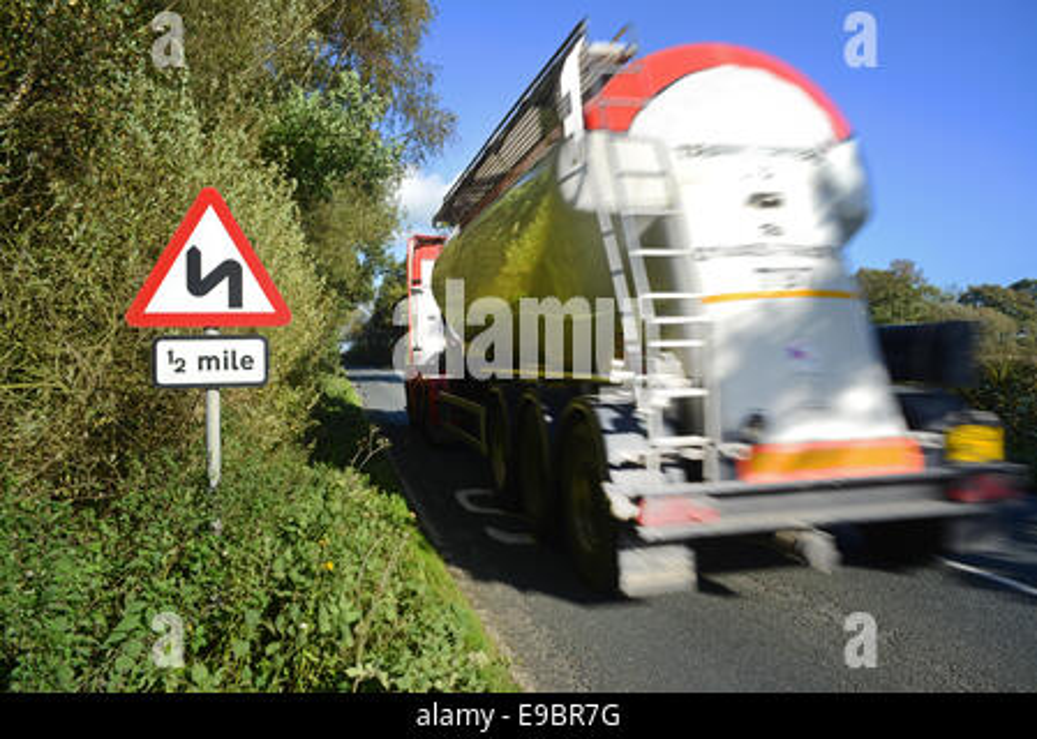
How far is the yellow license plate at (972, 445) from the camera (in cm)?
412.1
